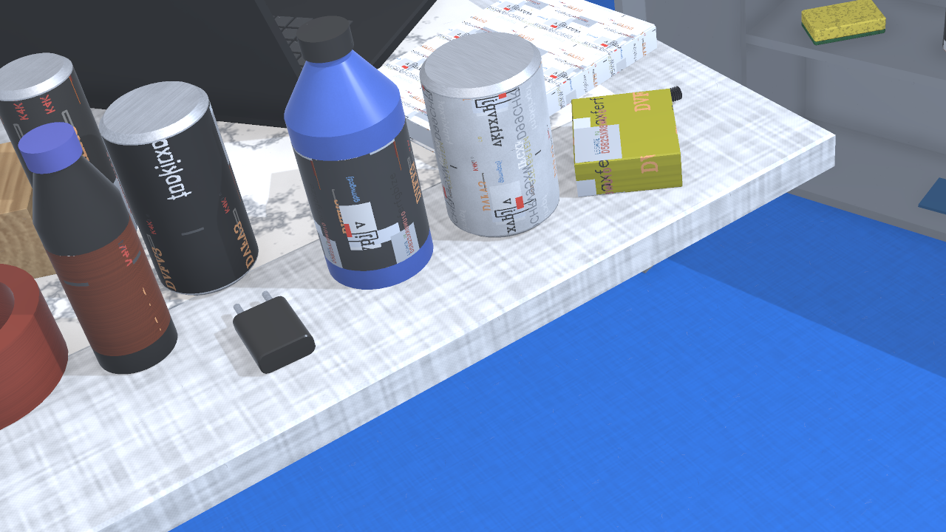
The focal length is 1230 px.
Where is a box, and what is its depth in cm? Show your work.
Position in the image: (625, 143)
Endpoints: (574, 147), (676, 137)
Span in the image = √((676 − 574)² + (147 − 137)²) = 102 px
True span ≈ 6.6 cm
Distance = focal length × true span / span in the image = 1230 × 6.6 / 102 = 79.6 cm
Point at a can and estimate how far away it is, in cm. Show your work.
Position in the image: (491, 133)
Endpoints: (473, 34), (514, 235)
Span in the image = √((514 − 473)² + (235 − 34)²) = 205 px
True span ≈ 12.6 cm
Distance = focal length × true span / span in the image = 1230 × 12.6 / 205 = 75.6 cm
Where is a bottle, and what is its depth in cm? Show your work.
Position in the image: (356, 162)
Endpoints: (317, 18), (393, 284)
Span in the image = √((393 − 317)² + (284 − 18)²) = 277 px
True span ≈ 16.8 cm
Distance = focal length × true span / span in the image = 1230 × 16.8 / 277 = 74.6 cm
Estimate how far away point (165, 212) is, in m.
0.732
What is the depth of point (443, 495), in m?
1.731
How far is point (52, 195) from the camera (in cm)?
65.7
